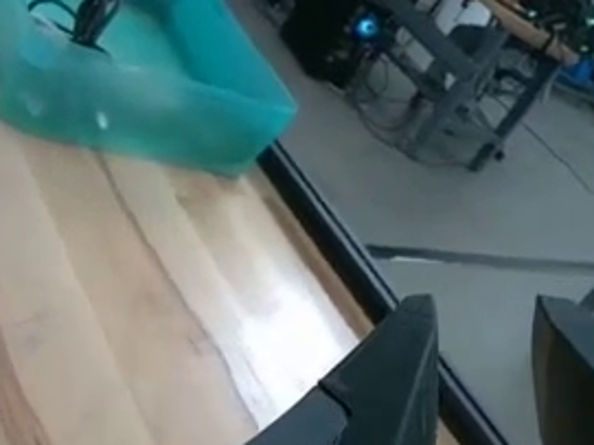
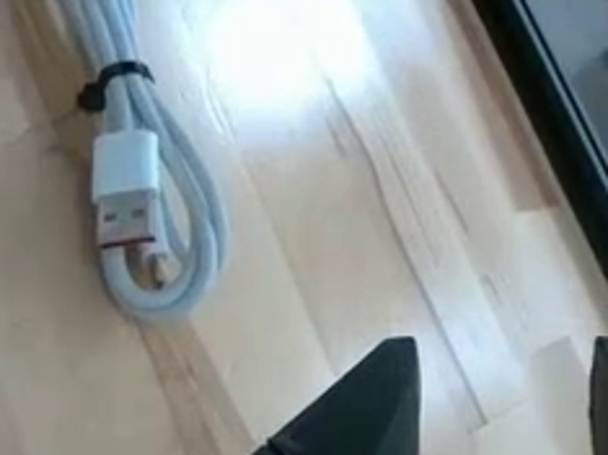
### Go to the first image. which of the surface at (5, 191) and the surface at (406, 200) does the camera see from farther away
The surface at (406, 200).

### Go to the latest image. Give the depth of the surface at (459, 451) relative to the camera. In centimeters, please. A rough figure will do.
25 centimeters.

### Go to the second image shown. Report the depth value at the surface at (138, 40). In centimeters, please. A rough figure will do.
25 centimeters.

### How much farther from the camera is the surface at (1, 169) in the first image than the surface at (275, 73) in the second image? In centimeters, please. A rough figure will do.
13 centimeters.

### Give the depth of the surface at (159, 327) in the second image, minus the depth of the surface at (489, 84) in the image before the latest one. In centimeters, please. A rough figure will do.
-329 centimeters.

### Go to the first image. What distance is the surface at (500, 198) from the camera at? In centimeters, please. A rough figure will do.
354 centimeters.

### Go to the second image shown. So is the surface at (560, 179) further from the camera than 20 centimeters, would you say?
Yes.

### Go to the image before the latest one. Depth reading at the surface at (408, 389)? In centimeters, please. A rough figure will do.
7 centimeters.

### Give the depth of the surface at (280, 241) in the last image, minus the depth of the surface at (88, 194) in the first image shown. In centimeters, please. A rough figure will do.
-18 centimeters.

